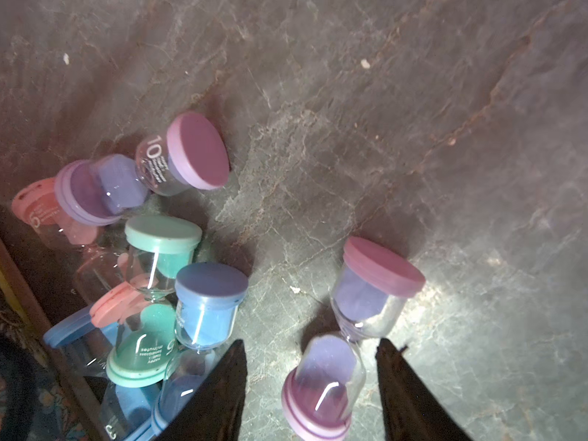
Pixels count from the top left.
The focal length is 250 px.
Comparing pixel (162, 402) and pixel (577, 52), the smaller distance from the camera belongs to pixel (577, 52).
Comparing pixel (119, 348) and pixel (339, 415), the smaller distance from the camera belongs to pixel (339, 415).
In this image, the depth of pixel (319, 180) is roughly 15.8 centimeters.
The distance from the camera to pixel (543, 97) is 11.8 centimeters.
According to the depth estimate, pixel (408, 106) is 13.8 centimeters from the camera.
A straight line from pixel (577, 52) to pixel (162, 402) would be 30.1 centimeters long.
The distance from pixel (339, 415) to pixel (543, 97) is 18.7 centimeters.
